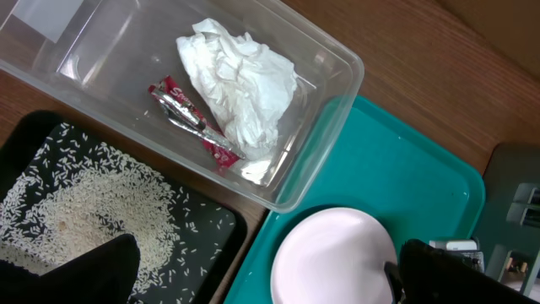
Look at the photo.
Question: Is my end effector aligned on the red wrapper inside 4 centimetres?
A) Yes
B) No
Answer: B) No

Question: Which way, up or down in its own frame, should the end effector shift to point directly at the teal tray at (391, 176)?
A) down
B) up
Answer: A) down

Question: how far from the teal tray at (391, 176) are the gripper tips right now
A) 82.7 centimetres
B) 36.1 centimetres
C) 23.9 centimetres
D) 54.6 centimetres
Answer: B) 36.1 centimetres

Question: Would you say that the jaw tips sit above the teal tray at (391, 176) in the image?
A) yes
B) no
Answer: B) no

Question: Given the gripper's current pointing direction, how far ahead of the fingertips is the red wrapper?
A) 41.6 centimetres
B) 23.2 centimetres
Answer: B) 23.2 centimetres

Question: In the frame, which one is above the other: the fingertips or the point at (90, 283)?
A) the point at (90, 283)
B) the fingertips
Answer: B) the fingertips

